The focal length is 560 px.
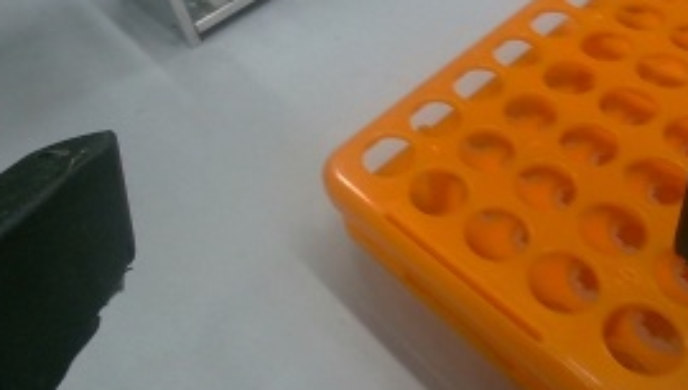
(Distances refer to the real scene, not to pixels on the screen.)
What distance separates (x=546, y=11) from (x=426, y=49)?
8.0cm

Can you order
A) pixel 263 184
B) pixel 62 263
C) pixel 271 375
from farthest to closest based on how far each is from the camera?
pixel 263 184 → pixel 271 375 → pixel 62 263

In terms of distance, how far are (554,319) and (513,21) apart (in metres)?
0.124

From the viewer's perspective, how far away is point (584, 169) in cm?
16.4

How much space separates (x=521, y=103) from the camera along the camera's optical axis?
0.188 metres

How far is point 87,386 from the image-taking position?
0.673 ft

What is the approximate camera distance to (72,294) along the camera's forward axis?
0.077 m

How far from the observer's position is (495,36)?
208mm

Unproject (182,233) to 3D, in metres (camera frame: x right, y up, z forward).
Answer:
(-0.069, -0.016, 0.240)

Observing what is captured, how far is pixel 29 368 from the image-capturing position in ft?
0.225

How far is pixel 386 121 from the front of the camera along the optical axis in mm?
191

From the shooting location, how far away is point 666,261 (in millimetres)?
144

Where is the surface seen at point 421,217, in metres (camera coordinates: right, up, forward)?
(0.023, -0.007, 0.164)

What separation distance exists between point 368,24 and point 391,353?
0.189 metres

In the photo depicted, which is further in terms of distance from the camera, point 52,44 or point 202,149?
point 52,44

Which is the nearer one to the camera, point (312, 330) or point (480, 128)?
point (480, 128)

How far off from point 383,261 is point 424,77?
0.384 ft

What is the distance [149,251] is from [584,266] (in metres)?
0.171

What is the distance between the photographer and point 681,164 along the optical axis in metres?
0.160

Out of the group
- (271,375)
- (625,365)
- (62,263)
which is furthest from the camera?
(271,375)

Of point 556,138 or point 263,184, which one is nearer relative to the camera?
point 556,138

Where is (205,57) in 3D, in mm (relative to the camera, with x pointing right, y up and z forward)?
(-79, 79, 314)

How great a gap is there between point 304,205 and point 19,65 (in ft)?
0.740
